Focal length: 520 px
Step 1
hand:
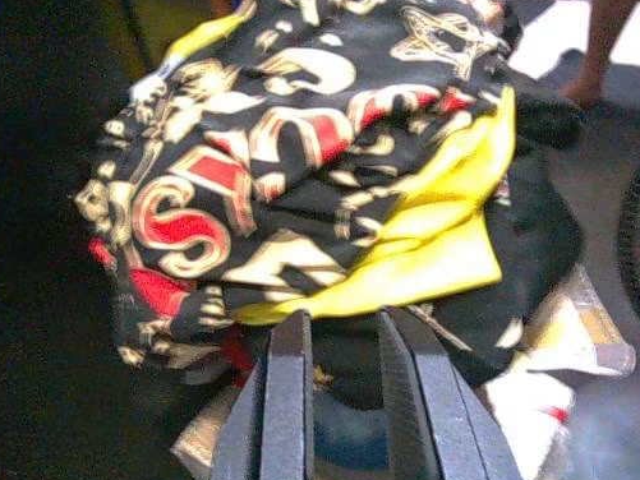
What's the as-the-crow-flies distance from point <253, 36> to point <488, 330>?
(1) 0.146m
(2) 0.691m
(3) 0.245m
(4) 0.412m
3
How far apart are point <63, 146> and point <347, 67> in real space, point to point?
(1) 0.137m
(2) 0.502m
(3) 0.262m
3
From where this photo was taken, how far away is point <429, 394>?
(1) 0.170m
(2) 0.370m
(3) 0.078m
3
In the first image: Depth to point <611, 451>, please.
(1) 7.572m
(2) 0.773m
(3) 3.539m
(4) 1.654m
2
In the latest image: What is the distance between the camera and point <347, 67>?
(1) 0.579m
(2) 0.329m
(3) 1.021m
2
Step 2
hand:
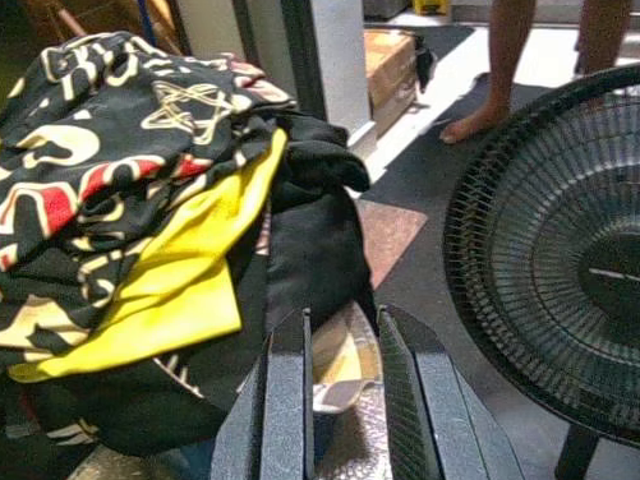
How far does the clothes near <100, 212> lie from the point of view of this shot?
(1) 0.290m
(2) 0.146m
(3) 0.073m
1
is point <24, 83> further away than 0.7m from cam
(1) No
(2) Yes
1
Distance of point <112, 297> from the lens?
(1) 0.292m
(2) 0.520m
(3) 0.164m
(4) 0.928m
1
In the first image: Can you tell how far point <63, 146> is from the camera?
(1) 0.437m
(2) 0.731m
1
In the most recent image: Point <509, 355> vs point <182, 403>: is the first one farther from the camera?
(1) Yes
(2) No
1
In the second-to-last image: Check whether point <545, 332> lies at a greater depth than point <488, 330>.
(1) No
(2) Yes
2
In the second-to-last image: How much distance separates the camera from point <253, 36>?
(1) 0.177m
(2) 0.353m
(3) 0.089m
2
